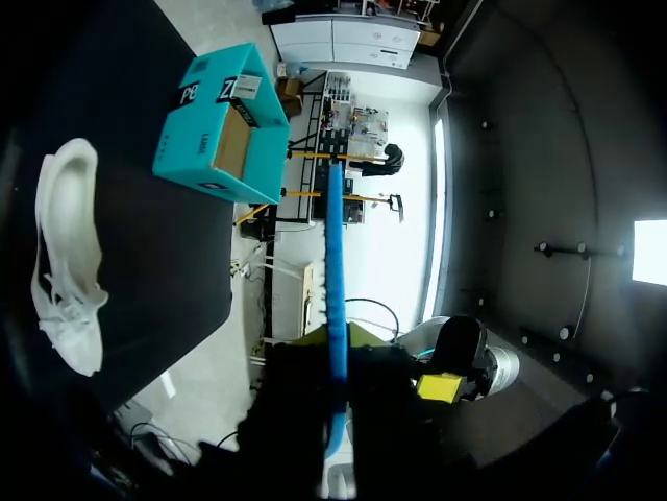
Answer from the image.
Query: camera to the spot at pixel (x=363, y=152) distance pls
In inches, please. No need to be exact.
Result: 121 in, roughly.
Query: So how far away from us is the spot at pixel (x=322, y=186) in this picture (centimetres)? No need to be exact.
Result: 271 cm or so.
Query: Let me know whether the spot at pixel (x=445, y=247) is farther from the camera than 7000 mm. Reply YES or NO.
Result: NO.
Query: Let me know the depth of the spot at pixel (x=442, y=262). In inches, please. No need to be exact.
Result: It's 114 in away.
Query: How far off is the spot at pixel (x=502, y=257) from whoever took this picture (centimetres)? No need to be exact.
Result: It's about 258 cm away.
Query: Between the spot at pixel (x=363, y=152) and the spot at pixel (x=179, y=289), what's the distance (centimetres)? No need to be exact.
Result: About 314 cm.
